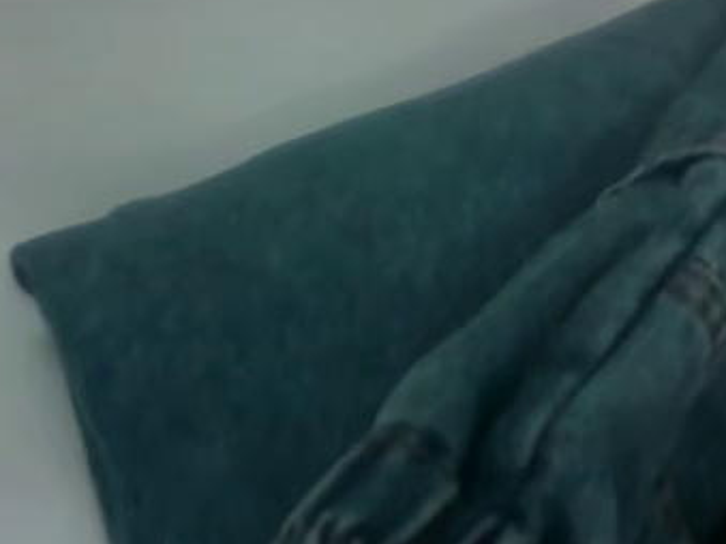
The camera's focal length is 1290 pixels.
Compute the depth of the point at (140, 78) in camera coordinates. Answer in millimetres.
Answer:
About 289 mm.
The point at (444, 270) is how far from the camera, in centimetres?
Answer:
23.7 cm, roughly.
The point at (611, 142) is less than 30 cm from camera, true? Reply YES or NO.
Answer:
YES
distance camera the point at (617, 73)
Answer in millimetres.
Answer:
Around 262 mm.
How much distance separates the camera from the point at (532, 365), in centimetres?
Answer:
Depth: 19.9 cm.
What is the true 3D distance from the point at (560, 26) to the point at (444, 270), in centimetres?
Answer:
Around 13.3 cm, point to point.
